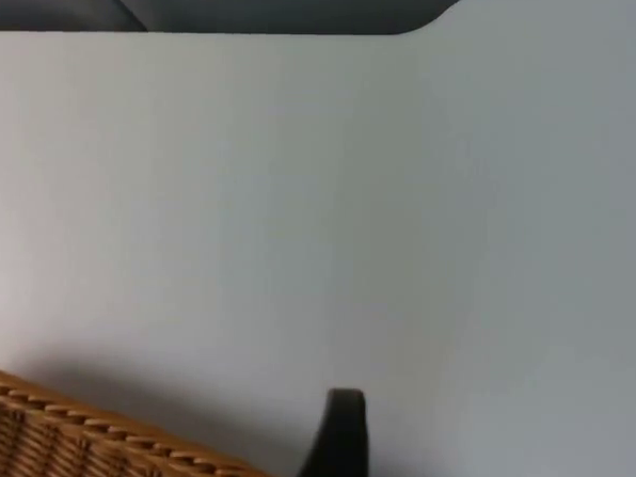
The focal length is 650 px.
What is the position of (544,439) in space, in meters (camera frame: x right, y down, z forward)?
(0.133, 0.118, 0.381)

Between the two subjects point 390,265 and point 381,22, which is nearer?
point 390,265

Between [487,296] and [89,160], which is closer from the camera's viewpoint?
[487,296]

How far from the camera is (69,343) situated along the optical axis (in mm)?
439

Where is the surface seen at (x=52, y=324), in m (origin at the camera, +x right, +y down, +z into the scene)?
(-0.180, 0.059, 0.444)

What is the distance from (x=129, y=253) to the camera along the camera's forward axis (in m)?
0.445

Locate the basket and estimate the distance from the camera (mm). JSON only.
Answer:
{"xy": [74, 446], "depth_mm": 397}

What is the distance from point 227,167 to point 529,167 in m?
0.198

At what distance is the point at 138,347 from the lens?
16.99 inches

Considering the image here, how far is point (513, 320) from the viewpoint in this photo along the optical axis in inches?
15.61

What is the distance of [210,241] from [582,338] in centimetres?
24.2

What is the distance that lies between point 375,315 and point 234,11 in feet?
0.882

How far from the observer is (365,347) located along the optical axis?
408 mm

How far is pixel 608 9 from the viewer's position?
424 millimetres

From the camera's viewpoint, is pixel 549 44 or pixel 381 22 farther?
pixel 381 22

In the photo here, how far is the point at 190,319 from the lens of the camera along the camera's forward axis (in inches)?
16.92

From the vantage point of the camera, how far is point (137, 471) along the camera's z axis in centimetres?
38.1

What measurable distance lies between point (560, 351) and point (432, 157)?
0.144 m
